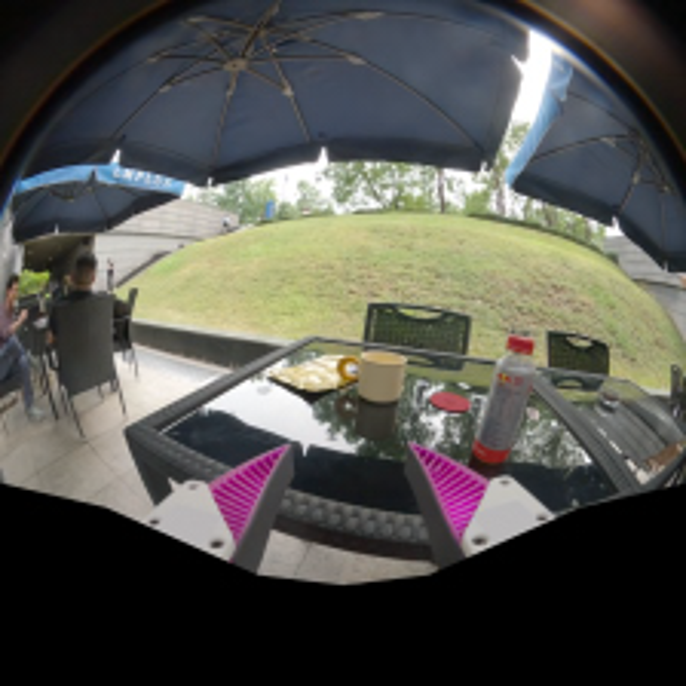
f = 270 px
Farther one, the red cap at x=522, y=344 or the sloping green lawn at x=353, y=271? Use a full sentence. Answer: Between the red cap at x=522, y=344 and the sloping green lawn at x=353, y=271, the one lying at greater depth is the sloping green lawn.
Farther one, the point at x=350, y=255 or the table at x=369, y=460? Use a full sentence. Answer: Between the point at x=350, y=255 and the table at x=369, y=460, the one lying at greater depth is the point at x=350, y=255.
Farther one, the pale cup at x=381, y=381 or the point at x=298, y=148? Use a full sentence. Answer: Between the pale cup at x=381, y=381 and the point at x=298, y=148, the one lying at greater depth is the point at x=298, y=148.
Farther one, the point at x=387, y=246 or the point at x=307, y=313? Use a full sentence. Answer: Between the point at x=387, y=246 and the point at x=307, y=313, the one lying at greater depth is the point at x=387, y=246.
Farther one, the point at x=512, y=203 or the point at x=292, y=182? Use a full sentence. Answer: Between the point at x=512, y=203 and the point at x=292, y=182, the one lying at greater depth is the point at x=292, y=182.
Let me know the depth of the point at x=381, y=169. Use a full sentence. Answer: The photo places the point at x=381, y=169 at a depth of 433 cm.
Please estimate how far the sloping green lawn at x=353, y=271 lies from the table at x=369, y=460. Use a full sentence. Answer: As the crow flies, the sloping green lawn at x=353, y=271 to the table at x=369, y=460 is 387 cm.
What's the straight distance from the pale cup at x=381, y=381 over to the red cap at x=522, y=344? Use a full sentence. Answer: The estimated distance from the red cap at x=522, y=344 to the pale cup at x=381, y=381 is 26 cm.
